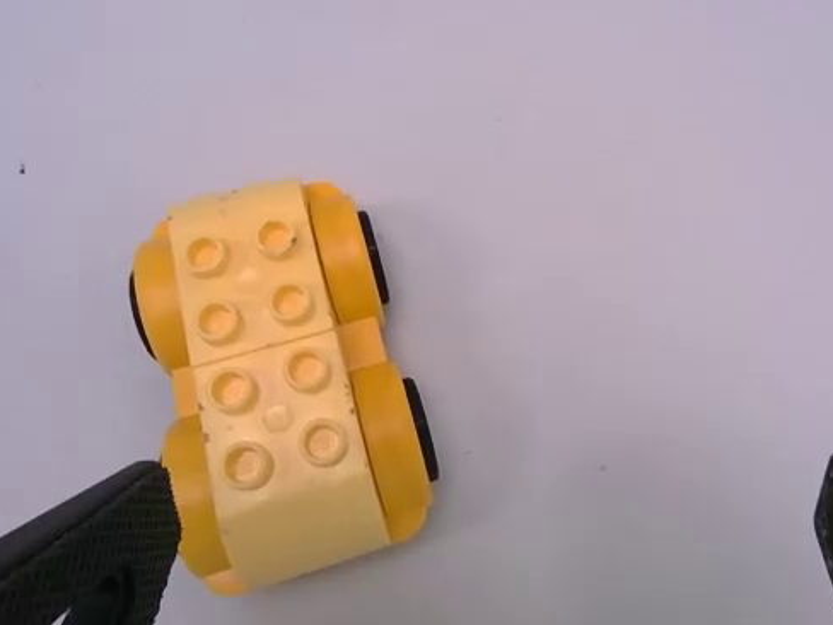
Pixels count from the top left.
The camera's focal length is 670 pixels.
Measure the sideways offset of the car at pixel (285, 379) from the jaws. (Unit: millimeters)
45 millimeters left
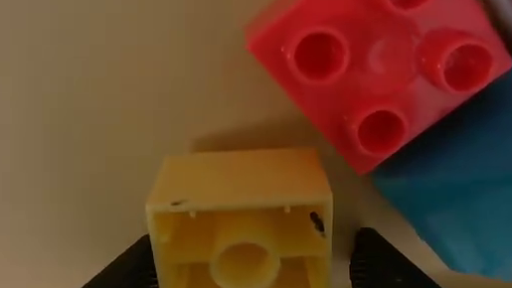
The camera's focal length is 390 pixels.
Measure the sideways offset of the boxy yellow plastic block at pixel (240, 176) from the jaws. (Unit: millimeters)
4 millimeters left
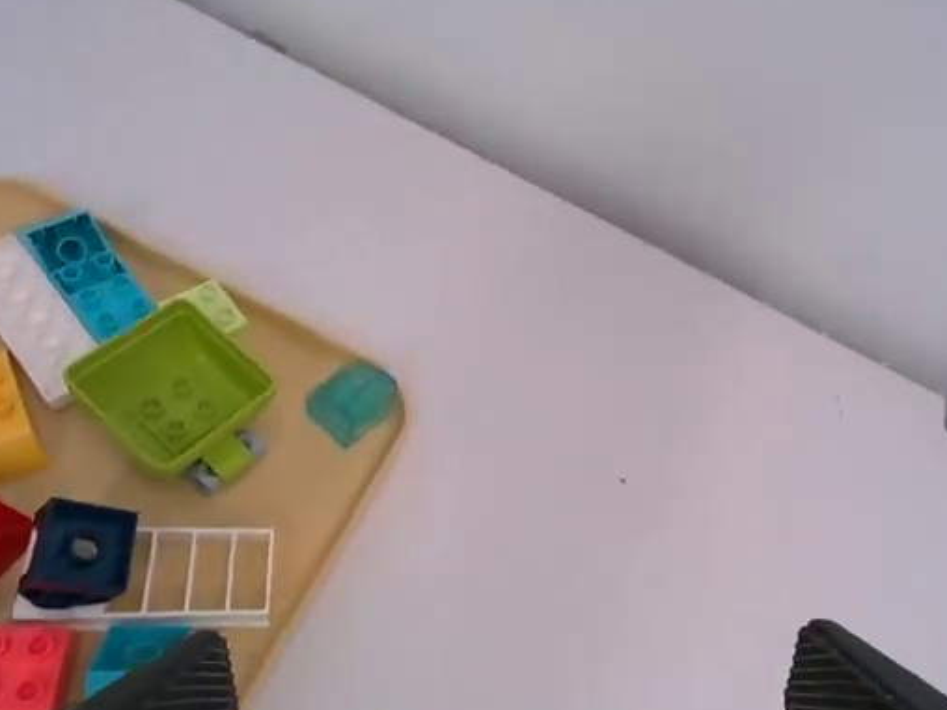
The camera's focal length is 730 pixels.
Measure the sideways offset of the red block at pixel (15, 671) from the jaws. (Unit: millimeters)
186 millimeters left
